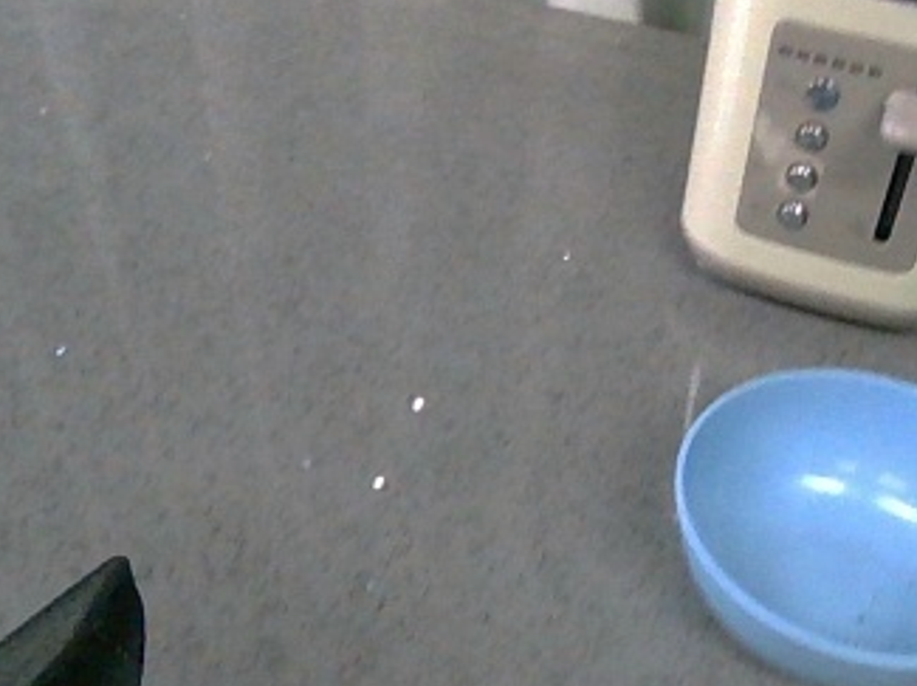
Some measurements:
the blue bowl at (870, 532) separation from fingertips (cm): 37.6
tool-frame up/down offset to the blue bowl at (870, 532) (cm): down 21.2
